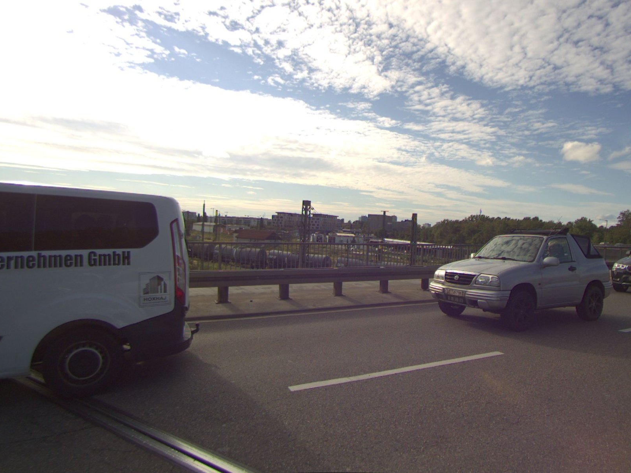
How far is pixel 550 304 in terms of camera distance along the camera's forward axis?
22.7 feet

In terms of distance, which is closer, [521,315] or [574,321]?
[521,315]

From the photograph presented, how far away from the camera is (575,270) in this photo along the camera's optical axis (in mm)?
7012

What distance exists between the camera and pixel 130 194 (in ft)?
13.3

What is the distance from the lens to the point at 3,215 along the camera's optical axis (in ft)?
11.8

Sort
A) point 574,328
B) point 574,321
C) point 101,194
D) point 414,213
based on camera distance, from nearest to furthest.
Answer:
point 101,194 < point 574,328 < point 574,321 < point 414,213

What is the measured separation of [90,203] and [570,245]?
7.87 m

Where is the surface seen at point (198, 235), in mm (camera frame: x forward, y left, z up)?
(4222, 1238, 11)

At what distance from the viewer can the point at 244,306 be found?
7709mm

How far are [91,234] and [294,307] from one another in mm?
4617

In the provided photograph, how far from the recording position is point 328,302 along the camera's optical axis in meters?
8.35

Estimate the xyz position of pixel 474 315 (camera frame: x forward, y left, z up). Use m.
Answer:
(7.15, -3.01, -1.44)

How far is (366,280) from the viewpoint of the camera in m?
10.9

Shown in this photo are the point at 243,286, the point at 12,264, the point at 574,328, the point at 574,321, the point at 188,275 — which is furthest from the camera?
the point at 243,286

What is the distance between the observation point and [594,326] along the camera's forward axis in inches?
255

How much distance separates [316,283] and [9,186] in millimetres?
7394

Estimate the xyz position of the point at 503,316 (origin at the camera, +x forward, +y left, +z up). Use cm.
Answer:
(630, -315, -128)

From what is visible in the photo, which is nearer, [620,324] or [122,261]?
[122,261]

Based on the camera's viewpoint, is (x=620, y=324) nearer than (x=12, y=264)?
No

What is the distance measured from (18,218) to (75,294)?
84 cm

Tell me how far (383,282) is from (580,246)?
433 centimetres

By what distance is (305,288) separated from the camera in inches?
373

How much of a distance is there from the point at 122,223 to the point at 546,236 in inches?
271
